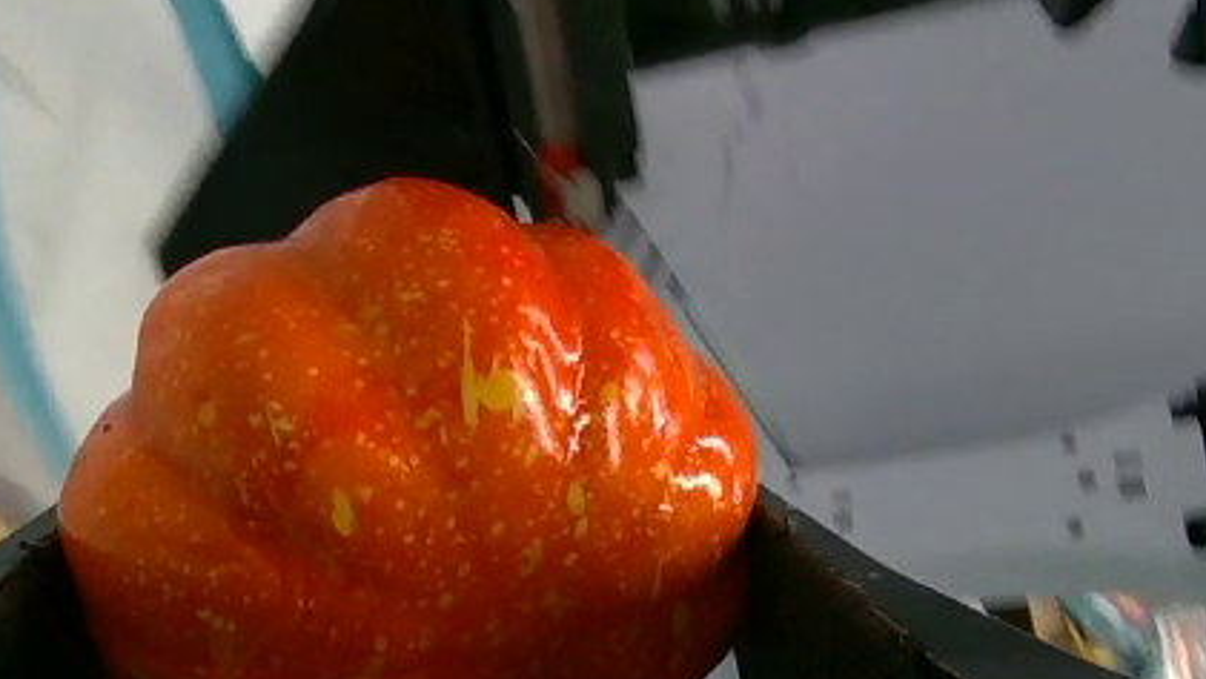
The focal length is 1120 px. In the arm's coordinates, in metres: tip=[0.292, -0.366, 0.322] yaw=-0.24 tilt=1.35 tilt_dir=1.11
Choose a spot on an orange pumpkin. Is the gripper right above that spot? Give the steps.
Orange pumpkin: pixel (408, 508)
Spot straight below the gripper: (425, 508)
Error right in the picture ~ -0.028 m
Error up in the picture ~ -0.010 m
Picture right, in the arm's axes = (cos(yaw), sin(yaw)) = (cos(-0.24), sin(-0.24)) = (0.971, -0.238)
Picture up, in the arm's axes = (-sin(yaw), cos(yaw)) = (0.238, 0.971)
Move = error right * picture right + error up * picture up = -0.028 * (0.971, -0.238) + (-0.010) * (0.238, 0.971) = (-0.030, -0.003) m
Target = tip + move = (0.292, -0.366) + (-0.030, -0.003) = (0.262, -0.369) m
Distance to move = sqrt((-0.030)**2 + (-0.003)**2) = 0.030 m
Lined up (within 0.02 m)? 0.030 >= 0.02, so no
